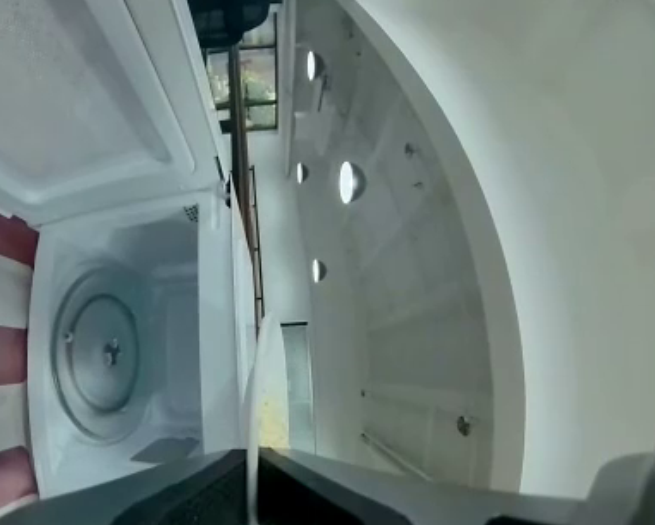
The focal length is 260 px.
What depth does the camera see the plate at x=253, y=465 at?
about 79 mm
Need depth of the point at x=422, y=427 from the camera.
about 3364 mm
Depth estimate for the point at x=253, y=126, please.
about 5547 mm
